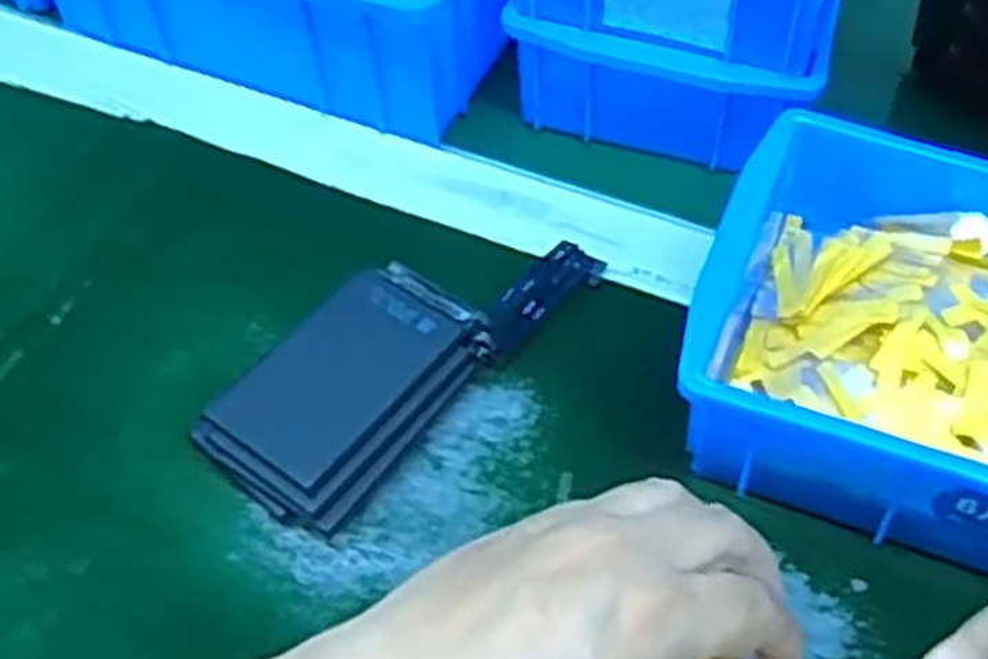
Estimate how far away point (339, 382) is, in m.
0.36
